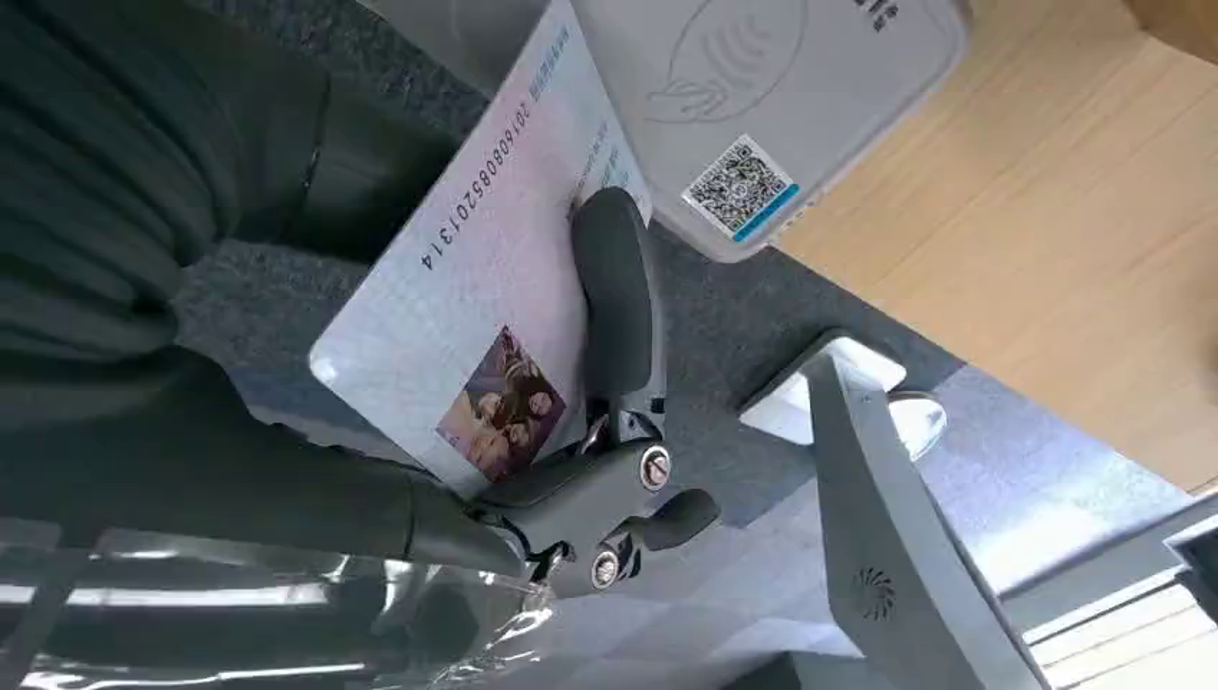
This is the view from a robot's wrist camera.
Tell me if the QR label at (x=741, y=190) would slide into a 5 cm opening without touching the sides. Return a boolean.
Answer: True
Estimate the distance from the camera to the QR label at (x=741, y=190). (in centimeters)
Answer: 16.4 cm.
